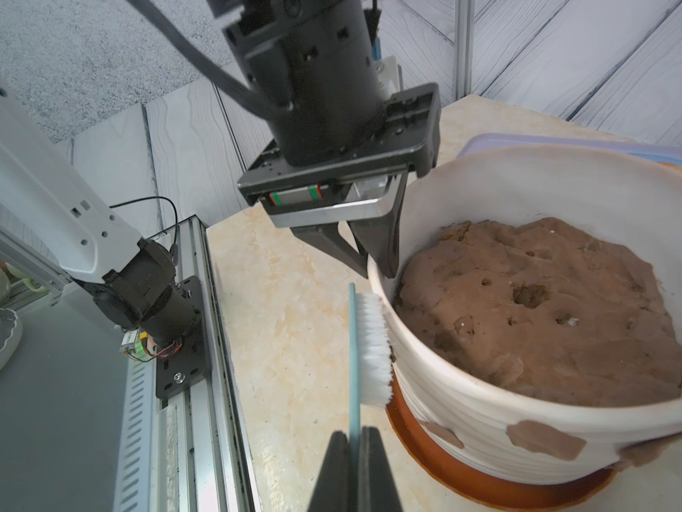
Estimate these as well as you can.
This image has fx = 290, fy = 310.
**Question:** So is the brush at pixel (371, 349) further from the camera than 6.3 cm, would you say?
**Answer:** Yep

**Question:** How far are the brush at pixel (371, 349) and the pot at pixel (475, 412) from each other? Use cm.
**Answer:** 6.1 cm

**Question:** How far off is the point at (103, 426) from the point at (155, 256)? Use cm.
**Answer:** 21.2 cm

**Question:** Depth reading at the pot at pixel (475, 412)? Use cm.
**Answer:** 12.5 cm

